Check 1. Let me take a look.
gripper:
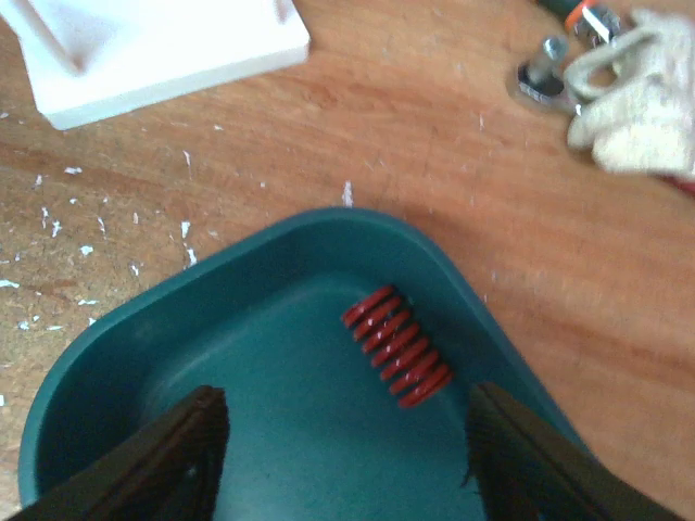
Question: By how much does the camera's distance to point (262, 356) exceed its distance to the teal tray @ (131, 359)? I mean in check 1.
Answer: Approximately 37 mm

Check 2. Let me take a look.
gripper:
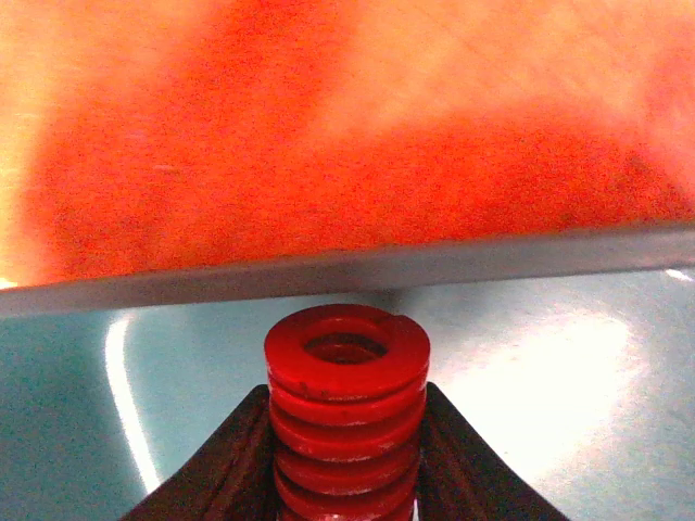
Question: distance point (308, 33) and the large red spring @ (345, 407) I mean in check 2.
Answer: Approximately 103 mm

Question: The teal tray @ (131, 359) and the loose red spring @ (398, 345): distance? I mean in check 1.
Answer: Approximately 113 mm

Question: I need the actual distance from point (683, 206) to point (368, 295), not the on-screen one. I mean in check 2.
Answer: Approximately 87 mm

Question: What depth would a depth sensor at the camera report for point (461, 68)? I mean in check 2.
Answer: Approximately 113 mm

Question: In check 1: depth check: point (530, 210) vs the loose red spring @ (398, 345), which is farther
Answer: Point (530, 210)

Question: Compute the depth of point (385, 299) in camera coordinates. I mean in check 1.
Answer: Approximately 197 mm

